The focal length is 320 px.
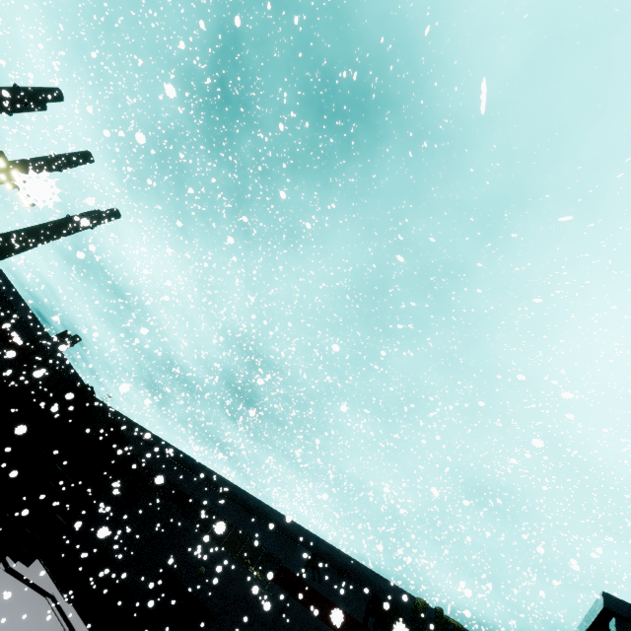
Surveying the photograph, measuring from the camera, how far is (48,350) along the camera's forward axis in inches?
1350

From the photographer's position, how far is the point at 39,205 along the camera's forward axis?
1.41m

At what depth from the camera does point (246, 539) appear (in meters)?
22.1

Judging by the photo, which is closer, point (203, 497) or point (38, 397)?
point (38, 397)

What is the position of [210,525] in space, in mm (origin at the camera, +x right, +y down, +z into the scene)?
(-7764, 15564, 23328)

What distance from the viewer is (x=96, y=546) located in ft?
77.8

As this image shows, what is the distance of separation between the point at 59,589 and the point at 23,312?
24961 mm

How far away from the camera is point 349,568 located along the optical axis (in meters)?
19.3

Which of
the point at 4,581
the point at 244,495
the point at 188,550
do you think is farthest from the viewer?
the point at 244,495

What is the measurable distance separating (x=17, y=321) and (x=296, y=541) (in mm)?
34150

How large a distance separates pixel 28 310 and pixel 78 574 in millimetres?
24907

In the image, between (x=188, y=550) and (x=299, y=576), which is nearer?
(x=299, y=576)

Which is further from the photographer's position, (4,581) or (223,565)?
(223,565)

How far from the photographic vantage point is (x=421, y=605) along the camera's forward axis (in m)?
17.3

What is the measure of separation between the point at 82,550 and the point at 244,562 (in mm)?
13070

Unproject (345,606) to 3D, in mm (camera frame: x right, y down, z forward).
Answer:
(1714, 16607, 17984)

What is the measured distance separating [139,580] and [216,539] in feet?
16.9

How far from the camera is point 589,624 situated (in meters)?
17.3

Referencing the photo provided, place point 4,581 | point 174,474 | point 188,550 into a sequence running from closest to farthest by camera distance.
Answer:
1. point 4,581
2. point 188,550
3. point 174,474

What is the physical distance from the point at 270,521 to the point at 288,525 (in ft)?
4.52

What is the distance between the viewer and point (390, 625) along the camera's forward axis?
16.9 metres

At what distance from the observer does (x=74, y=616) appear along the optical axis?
62.1ft

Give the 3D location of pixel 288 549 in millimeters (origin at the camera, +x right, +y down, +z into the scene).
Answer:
(-1802, 15563, 20969)
